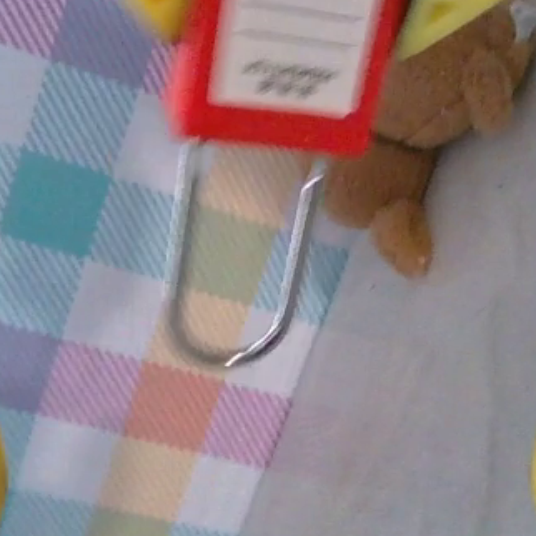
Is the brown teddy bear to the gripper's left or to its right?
The side of the gripper that the brown teddy bear is on is the right.
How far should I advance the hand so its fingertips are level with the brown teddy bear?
The brown teddy bear lies ahead of the gripper tips, along the gripper axis, by 14 inches.
